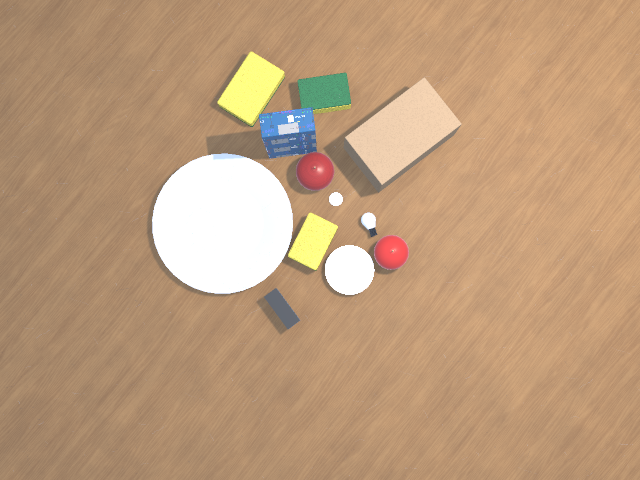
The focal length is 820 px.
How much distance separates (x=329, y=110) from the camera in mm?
1484

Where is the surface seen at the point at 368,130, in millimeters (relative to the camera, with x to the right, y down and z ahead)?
(83, -186, 1400)

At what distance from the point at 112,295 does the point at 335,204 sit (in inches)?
16.97

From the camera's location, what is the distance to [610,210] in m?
1.477

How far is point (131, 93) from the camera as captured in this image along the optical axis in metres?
1.503

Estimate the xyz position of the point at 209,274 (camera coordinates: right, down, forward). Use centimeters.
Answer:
(-19.6, 6.1, 146.2)

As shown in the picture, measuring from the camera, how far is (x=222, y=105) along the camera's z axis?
1.468 metres

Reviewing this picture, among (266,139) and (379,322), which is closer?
(266,139)

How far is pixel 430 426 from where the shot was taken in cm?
144.6

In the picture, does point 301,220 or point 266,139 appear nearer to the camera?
point 266,139

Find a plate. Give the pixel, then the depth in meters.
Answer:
(222,223), 1.477 meters

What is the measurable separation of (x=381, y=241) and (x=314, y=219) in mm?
124

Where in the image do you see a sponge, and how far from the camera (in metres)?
(312, 241), 1.441 metres

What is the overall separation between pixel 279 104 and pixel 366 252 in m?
0.314

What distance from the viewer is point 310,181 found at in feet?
4.690

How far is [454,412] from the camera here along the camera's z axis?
1448 mm

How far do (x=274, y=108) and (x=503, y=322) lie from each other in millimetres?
563

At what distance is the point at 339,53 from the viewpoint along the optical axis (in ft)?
4.942

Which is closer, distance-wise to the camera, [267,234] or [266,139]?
[266,139]
